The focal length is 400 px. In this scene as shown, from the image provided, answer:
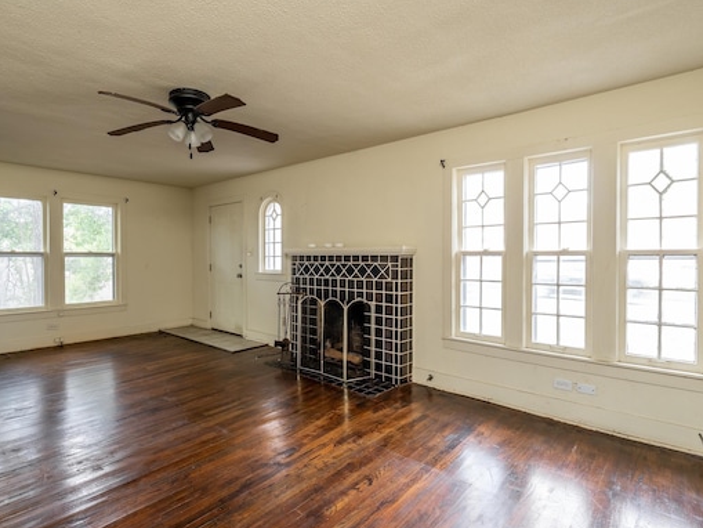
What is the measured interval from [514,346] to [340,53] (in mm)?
2705

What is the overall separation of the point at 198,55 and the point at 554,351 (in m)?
3.39

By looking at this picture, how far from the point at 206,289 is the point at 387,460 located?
508 cm

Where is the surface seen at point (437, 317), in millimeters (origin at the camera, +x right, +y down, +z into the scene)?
(827, 519, 3959)

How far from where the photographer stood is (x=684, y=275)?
2.87m

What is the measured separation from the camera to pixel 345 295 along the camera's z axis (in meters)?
4.35

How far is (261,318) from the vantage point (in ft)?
19.0

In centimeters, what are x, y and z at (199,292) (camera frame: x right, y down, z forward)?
(-271, 50, 690)

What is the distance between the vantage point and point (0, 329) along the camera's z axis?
193 inches

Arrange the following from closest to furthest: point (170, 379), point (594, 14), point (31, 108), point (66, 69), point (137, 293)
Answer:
point (594, 14) < point (66, 69) < point (31, 108) < point (170, 379) < point (137, 293)

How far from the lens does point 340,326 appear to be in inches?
181

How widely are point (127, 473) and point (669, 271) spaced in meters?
3.80

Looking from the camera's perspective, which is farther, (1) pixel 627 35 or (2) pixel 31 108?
(2) pixel 31 108

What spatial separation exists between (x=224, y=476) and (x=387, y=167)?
322 cm

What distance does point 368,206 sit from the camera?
448 centimetres

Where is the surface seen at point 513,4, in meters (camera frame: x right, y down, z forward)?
(0.78, -1.26, 1.95)

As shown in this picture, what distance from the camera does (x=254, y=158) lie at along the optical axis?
190 inches

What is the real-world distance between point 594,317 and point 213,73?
3.28 metres

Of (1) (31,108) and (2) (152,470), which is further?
(1) (31,108)

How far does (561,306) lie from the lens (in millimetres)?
3352

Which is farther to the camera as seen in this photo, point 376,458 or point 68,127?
point 68,127

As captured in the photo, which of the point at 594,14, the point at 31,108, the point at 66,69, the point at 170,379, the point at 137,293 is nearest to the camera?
the point at 594,14

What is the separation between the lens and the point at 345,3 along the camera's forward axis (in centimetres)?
189
